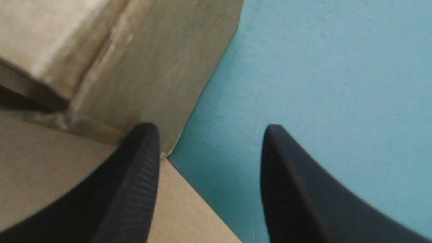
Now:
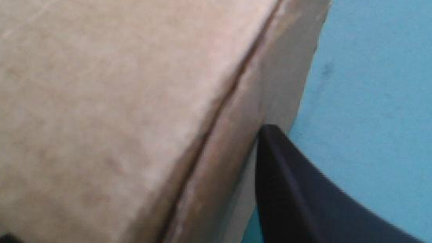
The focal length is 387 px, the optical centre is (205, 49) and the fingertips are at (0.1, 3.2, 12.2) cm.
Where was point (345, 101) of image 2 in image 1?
[285, 6]
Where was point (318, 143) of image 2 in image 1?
[260, 43]
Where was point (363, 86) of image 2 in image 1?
out of view
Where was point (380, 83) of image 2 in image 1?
out of view
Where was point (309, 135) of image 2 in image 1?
[252, 37]
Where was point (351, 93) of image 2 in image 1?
out of view
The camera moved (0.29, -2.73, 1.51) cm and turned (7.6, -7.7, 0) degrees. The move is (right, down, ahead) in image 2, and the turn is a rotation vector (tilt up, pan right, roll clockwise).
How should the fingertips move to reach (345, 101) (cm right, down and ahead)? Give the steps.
In image 1: (285, 6)
Lens distortion: small
Without the rotation = (285, 6) rotated by (-7.6, 7.7, 0) degrees = (341, 57)
Parallax in y = 57 - 101 = -44 px
Pixels from centre = 57 - 49 = 8 px
Depth = (focal length * move down - pixels from centre * move ahead) / parallax = (387 * (-2.73) - 8 * 1.51) / (-44) = (-1056.51 - 12.08) / (-44) = -1068.59 / (-44) = 24.3 cm
Right of the camera = (x - centre x) * depth / focal length = (345 - 205) * 24.3 / 387 = 8.8 cm
Down from the camera = (y - centre y) * depth / focal length = (101 - 49) * 24.3 / 387 = 3.3 cm
Offset = (right, down, depth) - fingertips = (8.8, 3.3, 24.3) - (0.1, 3.2, 12.2) = (8.7, 0.1, 12.1) cm
If I closed now, would that point be between the fingertips? no
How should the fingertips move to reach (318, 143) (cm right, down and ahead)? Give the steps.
In image 1: (260, 43)
Lens distortion: small
Without the rotation = (260, 43) rotated by (-7.6, 7.7, 0) degrees = (315, 95)
Parallax in y = 95 - 143 = -48 px
Pixels from centre = 95 - 49 = 46 px
Depth = (focal length * move down - pixels from centre * move ahead) / parallax = (387 * (-2.73) - 46 * 1.51) / (-48) = (-1056.51 - 69.46) / (-48) = -1125.97 / (-48) = 23.5 cm
Right of the camera = (x - centre x) * depth / focal length = (318 - 205) * 23.5 / 387 = 6.9 cm
Down from the camera = (y - centre y) * depth / focal length = (143 - 49) * 23.5 / 387 = 5.7 cm
Offset = (right, down, depth) - fingertips = (6.9, 5.7, 23.5) - (0.1, 3.2, 12.2) = (6.8, 2.5, 11.3) cm
If I closed now, would that point be between the fingertips? no
